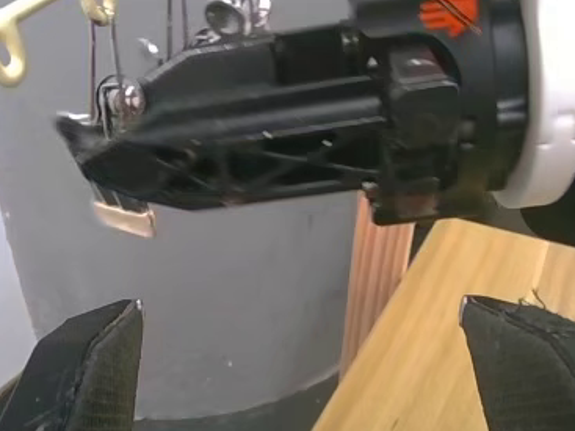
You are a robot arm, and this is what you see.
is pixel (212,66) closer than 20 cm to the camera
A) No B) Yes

B)

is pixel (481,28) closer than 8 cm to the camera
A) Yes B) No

B)

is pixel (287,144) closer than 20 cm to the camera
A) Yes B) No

A)

